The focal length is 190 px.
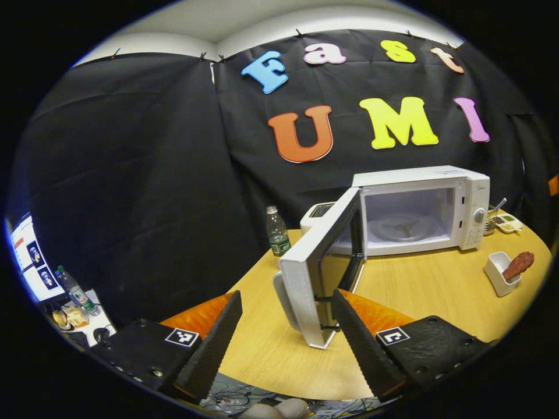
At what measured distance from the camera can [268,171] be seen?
855mm

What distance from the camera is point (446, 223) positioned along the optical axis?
14.61 inches

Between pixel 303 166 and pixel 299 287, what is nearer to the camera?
pixel 299 287

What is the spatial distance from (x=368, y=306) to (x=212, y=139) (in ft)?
2.932

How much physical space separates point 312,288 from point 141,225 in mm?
682

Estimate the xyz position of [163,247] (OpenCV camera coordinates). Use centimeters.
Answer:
(-46.5, 17.0, 62.8)

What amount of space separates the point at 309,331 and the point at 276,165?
2.523 feet

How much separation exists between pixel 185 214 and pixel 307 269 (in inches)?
26.62

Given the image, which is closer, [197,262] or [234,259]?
[197,262]

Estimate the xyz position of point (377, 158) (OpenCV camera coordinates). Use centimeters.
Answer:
(43.0, -26.0, 71.8)

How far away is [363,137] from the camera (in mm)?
712

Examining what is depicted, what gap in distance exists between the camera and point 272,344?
0.888 ft

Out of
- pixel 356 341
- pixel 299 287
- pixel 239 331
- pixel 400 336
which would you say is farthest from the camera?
pixel 239 331

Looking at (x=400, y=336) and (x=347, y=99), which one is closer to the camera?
(x=400, y=336)

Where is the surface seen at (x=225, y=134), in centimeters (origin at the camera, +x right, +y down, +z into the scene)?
(-27.6, -42.3, 83.4)

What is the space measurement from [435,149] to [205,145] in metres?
1.062

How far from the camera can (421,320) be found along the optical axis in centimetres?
6.2

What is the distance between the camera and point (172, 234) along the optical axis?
0.658 meters

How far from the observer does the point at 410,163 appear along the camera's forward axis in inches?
26.09

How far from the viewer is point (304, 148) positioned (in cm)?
79.5

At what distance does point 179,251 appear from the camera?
673 mm

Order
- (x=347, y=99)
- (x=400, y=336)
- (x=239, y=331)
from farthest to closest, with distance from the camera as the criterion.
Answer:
(x=347, y=99) → (x=239, y=331) → (x=400, y=336)

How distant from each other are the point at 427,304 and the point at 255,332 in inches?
14.53
